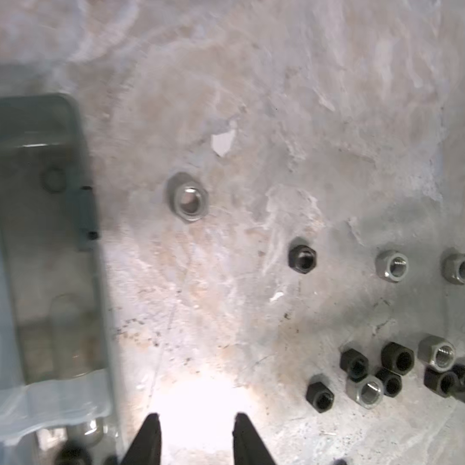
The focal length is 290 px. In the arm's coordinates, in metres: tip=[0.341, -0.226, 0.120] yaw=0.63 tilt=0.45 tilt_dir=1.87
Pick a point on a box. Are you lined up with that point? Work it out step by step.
Box: pixel (31, 229)
Where the gripper would land: (169, 330)
Offset right in the image ≈ -0.088 m
Offset up in the image ≈ 0.066 m
Image right, in the arm's axes = (cos(yaw), sin(yaw)) = (cos(0.63), sin(0.63)) = (0.808, 0.589)
Image up, in the arm's axes = (-sin(yaw), cos(yaw)) = (-0.589, 0.808)
Move = offset right × image right + offset up × image up = -0.088 × (0.808, 0.589) + 0.066 × (-0.589, 0.808) = (-0.110, 0.001) m
Goal = tip + move = (0.341, -0.226) + (-0.110, 0.001) = (0.231, -0.225) m
Length of the move = √((-0.110)² + 0.001²) = 0.110 m
Lined up (within 0.02 m)? 0.110 ≥ 0.02, so no
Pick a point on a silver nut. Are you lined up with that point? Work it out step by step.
Silver nut: pixel (188, 204)
Where the gripper would land: (169, 330)
Offset right in the image ≈ 0.012 m
Offset up in the image ≈ 0.083 m
Image right, in the arm's axes = (cos(yaw), sin(yaw)) = (cos(0.63), sin(0.63)) = (0.808, 0.589)
Image up, in the arm's axes = (-sin(yaw), cos(yaw)) = (-0.589, 0.808)
Move = offset right × image right + offset up × image up = 0.012 × (0.808, 0.589) + 0.083 × (-0.589, 0.808) = (-0.039, 0.074) m
Goal = tip + move = (0.341, -0.226) + (-0.039, 0.074) = (0.302, -0.152) m
Length of the move = √((-0.039)² + 0.074²) = 0.084 m
Lined up (within 0.02 m)? 0.084 ≥ 0.02, so no
